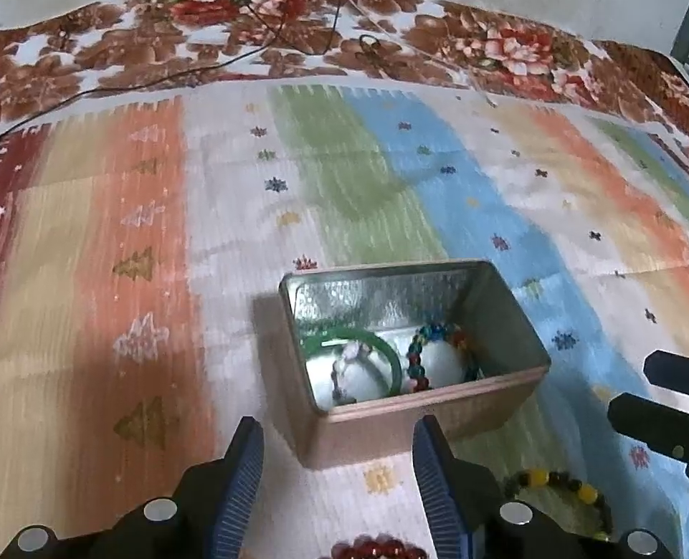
Camera distance of the open metal tin located at (513,326)?

10.2 in

Can you tell how far the striped cloth located at (101,251) is from the camera?

12.9 in

Estimate the distance between the camera and the floral blanket located at (259,21).

29.1 in

Ranking the spot at (215,495) and the spot at (57,193) by distance from the camera, which comes out farther?

The spot at (57,193)

What is the distance between the floral blanket located at (259,21) and the open metal tin located at (513,326), measured point to point?

30.1 in

which is deeper the spot at (467,180) or the spot at (328,372)

The spot at (467,180)

Estimate the true distance between the spot at (467,180) and the striped cloth located at (101,251).

15.0 in

Measure the spot at (57,193) to the spot at (58,355), straight line.

8.1 in

